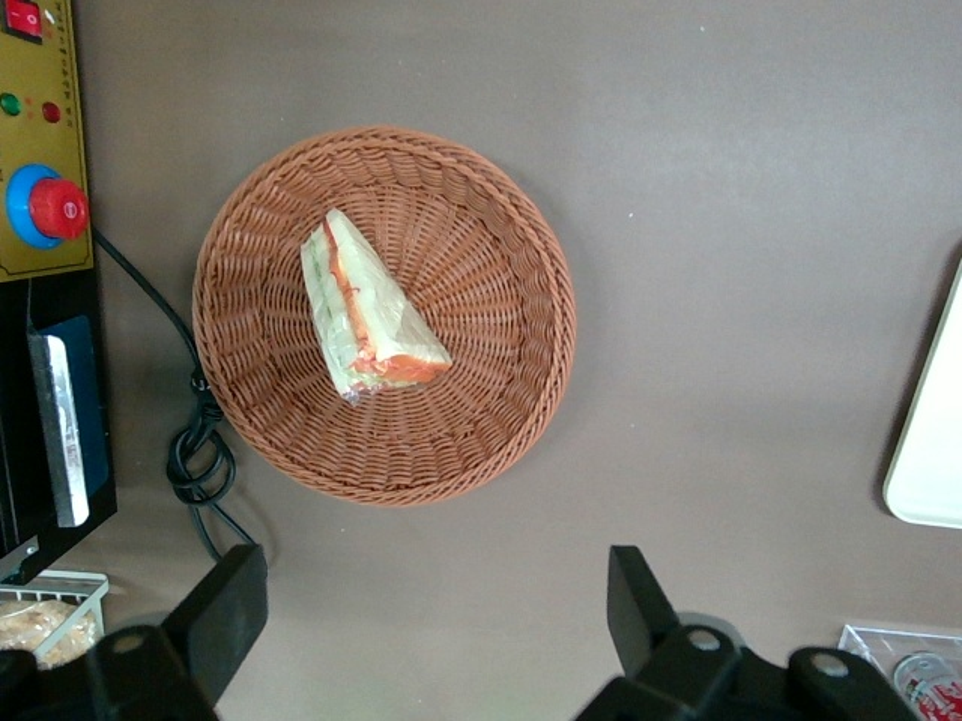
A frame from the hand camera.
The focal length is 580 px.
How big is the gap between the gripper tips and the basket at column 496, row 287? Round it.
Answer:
33 cm.
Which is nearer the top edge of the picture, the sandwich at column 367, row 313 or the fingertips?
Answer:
The sandwich at column 367, row 313.
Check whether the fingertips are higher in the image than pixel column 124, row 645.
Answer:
Yep.
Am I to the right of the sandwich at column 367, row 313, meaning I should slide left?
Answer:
Yep.
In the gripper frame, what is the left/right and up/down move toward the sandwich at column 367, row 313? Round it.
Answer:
Left by 6 cm, up by 5 cm.
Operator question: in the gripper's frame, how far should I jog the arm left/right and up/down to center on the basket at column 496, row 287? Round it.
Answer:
Right by 2 cm, up by 6 cm.
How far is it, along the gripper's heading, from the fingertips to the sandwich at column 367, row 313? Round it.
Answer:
24 cm.
